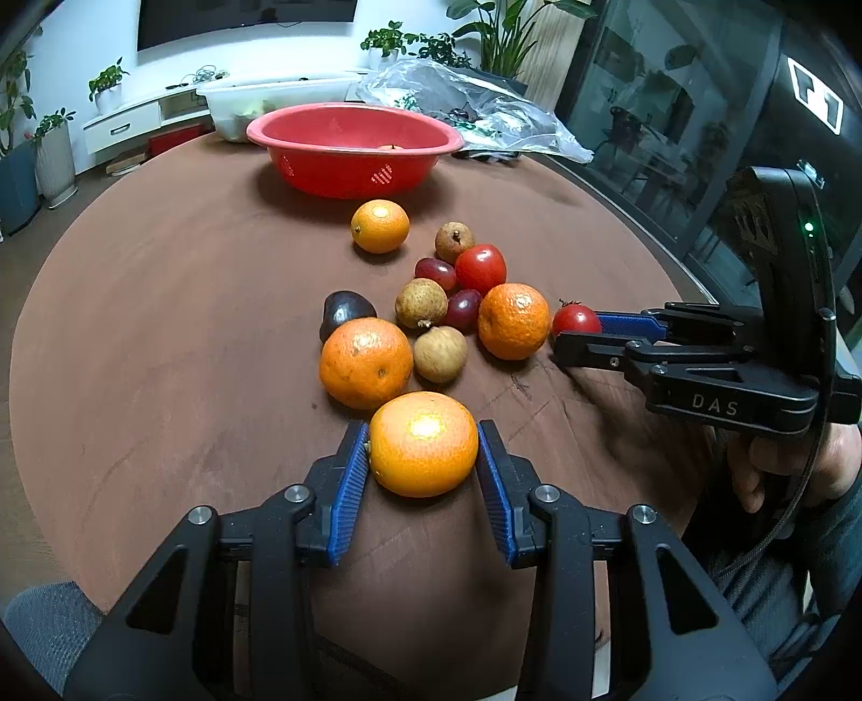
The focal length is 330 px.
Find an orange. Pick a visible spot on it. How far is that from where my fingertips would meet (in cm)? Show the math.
Where the fingertips would meet: pixel (420, 433), depth ≈ 13.1 cm
Orange: pixel (423, 444), depth ≈ 10.1 cm
Ahead = object depth - fingertip depth = 10.1 - 13.1 = -3.0 cm
Right of the fingertips ≈ 0.1 cm
Down from the fingertips ≈ -0.4 cm
Straight-line distance = √(ahead² + right² + down²) = √((-3.0)² + 0.1² + (-0.4)²) = 3.0 cm
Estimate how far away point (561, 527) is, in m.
0.06
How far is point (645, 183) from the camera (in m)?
1.87
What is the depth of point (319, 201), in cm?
24.6
